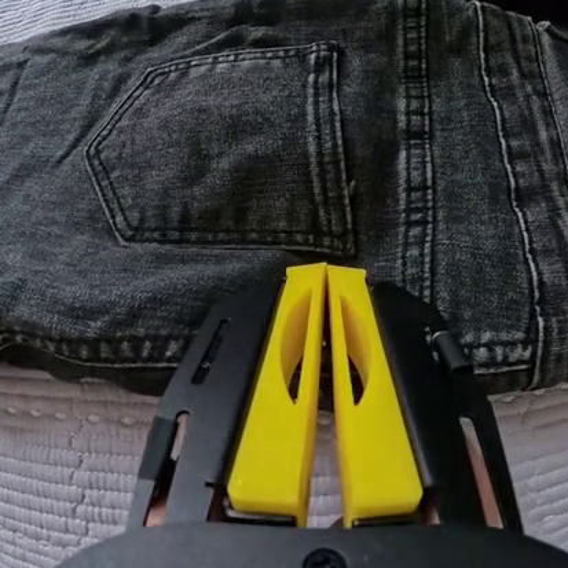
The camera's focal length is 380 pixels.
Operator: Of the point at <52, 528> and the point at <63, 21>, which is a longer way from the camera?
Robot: The point at <63, 21>, I'd say.
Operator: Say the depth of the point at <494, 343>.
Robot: The point at <494, 343> sits about 14.7 centimetres away.
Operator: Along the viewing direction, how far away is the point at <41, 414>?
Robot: Maybe 17.3 centimetres.
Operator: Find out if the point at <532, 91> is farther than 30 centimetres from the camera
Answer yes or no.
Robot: No.
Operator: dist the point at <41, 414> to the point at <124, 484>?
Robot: My estimate is 5.6 centimetres.
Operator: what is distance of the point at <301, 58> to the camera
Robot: 18.9 centimetres.
